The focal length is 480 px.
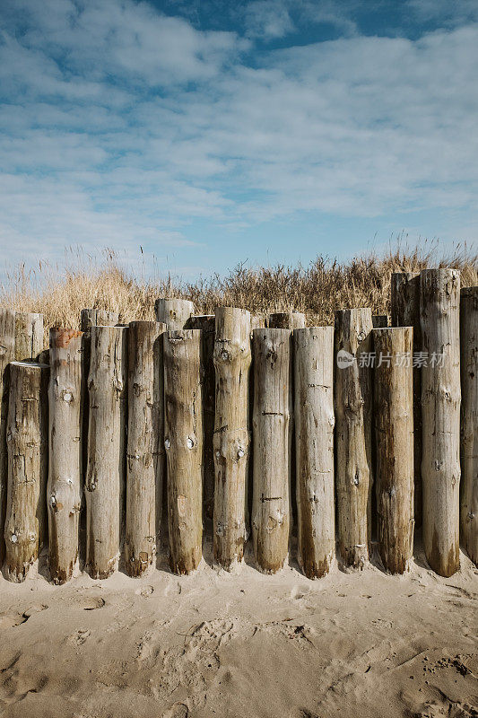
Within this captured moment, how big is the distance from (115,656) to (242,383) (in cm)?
191

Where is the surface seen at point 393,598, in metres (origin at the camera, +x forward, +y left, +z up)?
(3.35, -1.07, -1.66)

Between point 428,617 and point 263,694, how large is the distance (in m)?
1.25

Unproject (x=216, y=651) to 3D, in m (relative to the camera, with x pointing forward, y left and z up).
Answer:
(2.82, 0.13, -1.71)

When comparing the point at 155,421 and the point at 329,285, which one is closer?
the point at 155,421

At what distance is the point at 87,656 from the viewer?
2.82m

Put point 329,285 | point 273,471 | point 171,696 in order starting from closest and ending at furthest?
point 171,696 < point 273,471 < point 329,285

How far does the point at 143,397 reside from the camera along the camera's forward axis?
12.1 feet

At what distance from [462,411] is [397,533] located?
43.0 inches

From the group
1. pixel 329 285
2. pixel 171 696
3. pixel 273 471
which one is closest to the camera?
pixel 171 696

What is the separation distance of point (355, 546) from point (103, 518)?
191 cm

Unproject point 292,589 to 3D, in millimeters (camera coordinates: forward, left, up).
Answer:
(3441, -384, -1641)

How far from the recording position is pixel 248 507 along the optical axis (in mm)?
3727

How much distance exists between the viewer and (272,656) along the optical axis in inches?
110

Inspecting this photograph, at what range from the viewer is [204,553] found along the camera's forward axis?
3717mm

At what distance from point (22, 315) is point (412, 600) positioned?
3.70 metres

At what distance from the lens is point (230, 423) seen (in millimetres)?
3617

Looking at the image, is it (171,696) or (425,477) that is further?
(425,477)

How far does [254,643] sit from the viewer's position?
2.88 m

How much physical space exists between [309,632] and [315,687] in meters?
0.38

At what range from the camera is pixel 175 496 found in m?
3.61

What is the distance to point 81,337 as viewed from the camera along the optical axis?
149 inches
